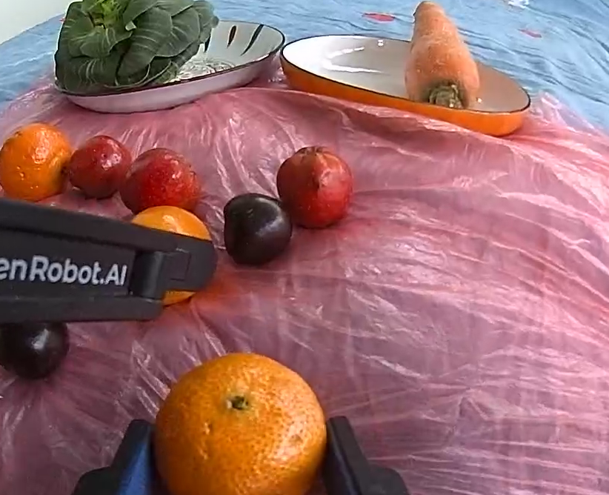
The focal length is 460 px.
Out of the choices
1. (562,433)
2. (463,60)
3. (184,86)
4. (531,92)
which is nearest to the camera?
(562,433)

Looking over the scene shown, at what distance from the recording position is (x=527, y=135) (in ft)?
0.816

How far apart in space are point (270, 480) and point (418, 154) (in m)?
0.158

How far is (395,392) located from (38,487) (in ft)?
0.342

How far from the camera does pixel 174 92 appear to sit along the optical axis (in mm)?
283

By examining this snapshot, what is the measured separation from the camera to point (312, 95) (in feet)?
0.785

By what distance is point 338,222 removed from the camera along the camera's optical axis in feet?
0.600

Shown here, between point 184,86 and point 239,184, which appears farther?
point 184,86

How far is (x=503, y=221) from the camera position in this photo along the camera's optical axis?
17.2cm

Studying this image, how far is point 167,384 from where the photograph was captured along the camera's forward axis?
0.129 m

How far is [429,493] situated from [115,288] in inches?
3.41

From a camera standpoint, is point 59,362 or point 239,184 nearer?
point 59,362

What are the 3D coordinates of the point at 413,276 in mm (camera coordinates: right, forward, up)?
(37, 154, -9)

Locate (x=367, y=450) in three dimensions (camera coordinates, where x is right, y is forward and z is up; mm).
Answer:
(17, 107, -50)

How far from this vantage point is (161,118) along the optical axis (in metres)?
0.264

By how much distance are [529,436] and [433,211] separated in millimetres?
98

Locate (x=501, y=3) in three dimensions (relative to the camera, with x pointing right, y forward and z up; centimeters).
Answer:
(39.2, 73.4, 47.8)

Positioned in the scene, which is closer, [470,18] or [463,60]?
[463,60]

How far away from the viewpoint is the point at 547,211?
17.6 cm

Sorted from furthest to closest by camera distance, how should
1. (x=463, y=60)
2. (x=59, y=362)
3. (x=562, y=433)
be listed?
(x=463, y=60) → (x=59, y=362) → (x=562, y=433)

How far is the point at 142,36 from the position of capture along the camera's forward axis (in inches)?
10.39

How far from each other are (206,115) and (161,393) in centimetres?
17.9
